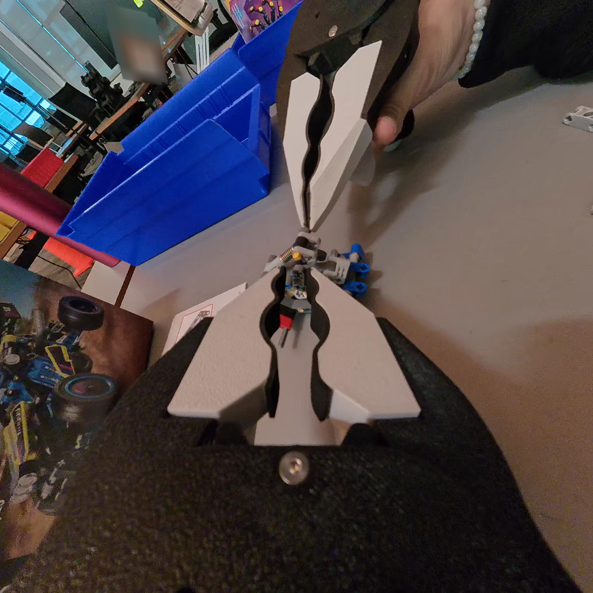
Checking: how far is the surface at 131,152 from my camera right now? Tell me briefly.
Approximately 44.5cm.

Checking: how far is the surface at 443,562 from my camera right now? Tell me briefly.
Approximately 3.9cm.

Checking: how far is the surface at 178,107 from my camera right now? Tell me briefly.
Approximately 39.3cm.

